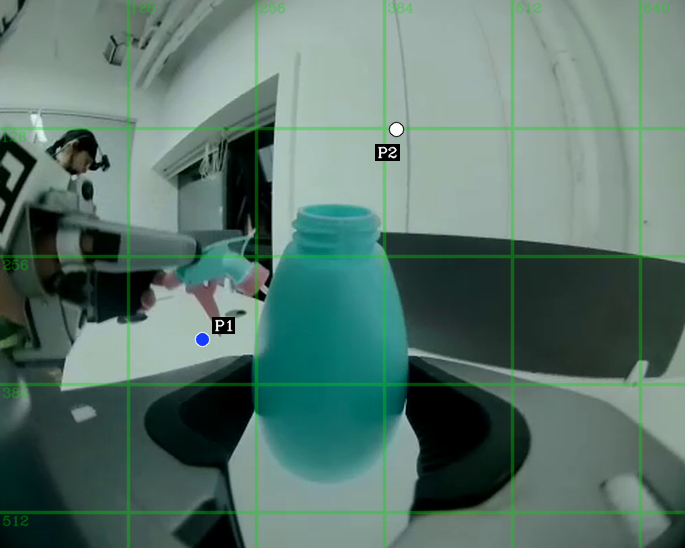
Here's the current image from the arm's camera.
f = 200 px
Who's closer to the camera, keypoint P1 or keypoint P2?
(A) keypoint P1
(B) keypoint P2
A

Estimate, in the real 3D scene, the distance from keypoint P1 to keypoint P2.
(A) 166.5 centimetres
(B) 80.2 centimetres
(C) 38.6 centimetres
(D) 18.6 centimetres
B

